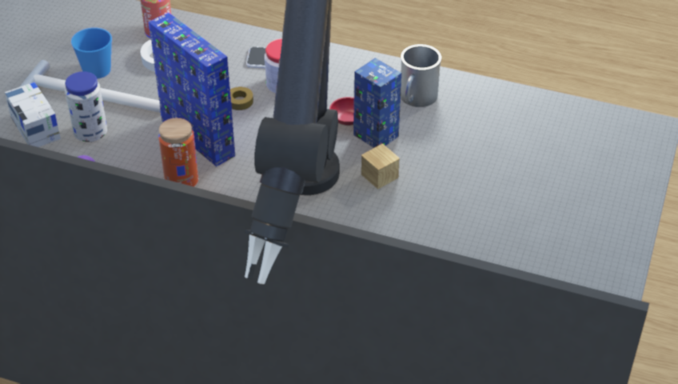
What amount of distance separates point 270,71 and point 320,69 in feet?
1.74

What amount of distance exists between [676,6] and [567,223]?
1909 mm

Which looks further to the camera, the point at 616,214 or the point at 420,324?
the point at 616,214

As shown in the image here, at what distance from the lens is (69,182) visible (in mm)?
2336

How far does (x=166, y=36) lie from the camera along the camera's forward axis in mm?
2406

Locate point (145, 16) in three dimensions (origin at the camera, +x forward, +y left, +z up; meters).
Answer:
(2.787, 0.445, 0.405)

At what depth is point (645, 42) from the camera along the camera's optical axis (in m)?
3.91

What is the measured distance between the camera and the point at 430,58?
2.66 m

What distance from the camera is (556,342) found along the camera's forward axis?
216.6cm

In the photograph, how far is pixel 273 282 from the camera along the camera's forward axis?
7.641 feet

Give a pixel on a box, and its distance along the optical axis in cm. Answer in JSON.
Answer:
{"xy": [33, 115], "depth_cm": 252.8}

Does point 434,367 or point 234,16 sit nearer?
point 434,367

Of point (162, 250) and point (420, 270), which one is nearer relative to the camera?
point (420, 270)

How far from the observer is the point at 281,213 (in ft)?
6.82

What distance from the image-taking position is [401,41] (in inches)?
154.02

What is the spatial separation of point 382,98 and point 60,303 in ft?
2.75

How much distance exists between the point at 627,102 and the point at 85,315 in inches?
73.42

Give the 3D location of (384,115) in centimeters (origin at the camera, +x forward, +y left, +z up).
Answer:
(250.2, -9.5, 15.8)
